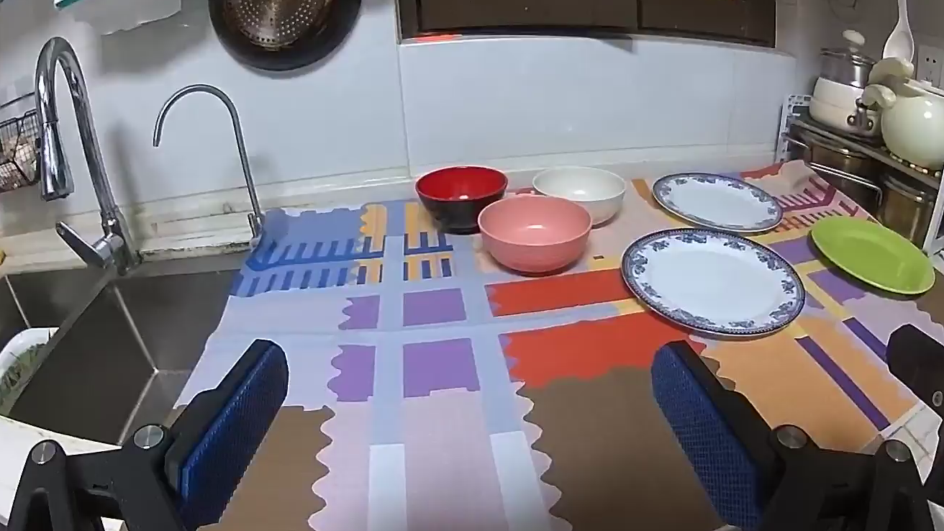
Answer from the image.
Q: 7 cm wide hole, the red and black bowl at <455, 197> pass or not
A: No.
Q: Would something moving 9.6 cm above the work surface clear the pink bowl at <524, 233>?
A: Yes.
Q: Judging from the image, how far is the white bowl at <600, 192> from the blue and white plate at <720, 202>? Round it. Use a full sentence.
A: As the crow flies, the white bowl at <600, 192> to the blue and white plate at <720, 202> is 21 cm.
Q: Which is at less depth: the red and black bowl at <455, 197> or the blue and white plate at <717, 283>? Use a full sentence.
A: Of the red and black bowl at <455, 197> and the blue and white plate at <717, 283>, nearest the camera position is the blue and white plate.
